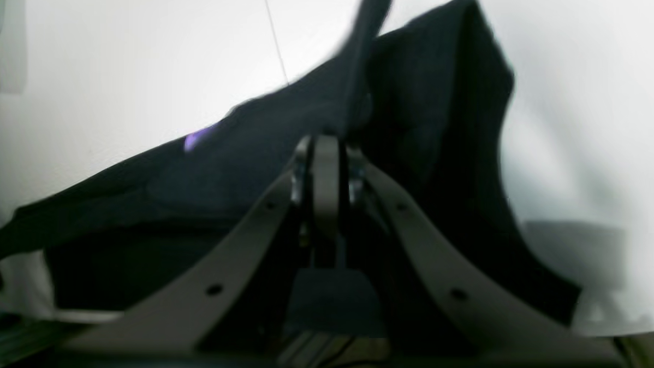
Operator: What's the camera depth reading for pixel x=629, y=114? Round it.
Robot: The image puts pixel x=629, y=114 at a depth of 15 centimetres.
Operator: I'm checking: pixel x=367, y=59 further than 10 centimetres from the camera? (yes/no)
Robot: Yes.
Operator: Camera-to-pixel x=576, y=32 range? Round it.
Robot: Pixel x=576, y=32 appears at a camera distance of 15 centimetres.
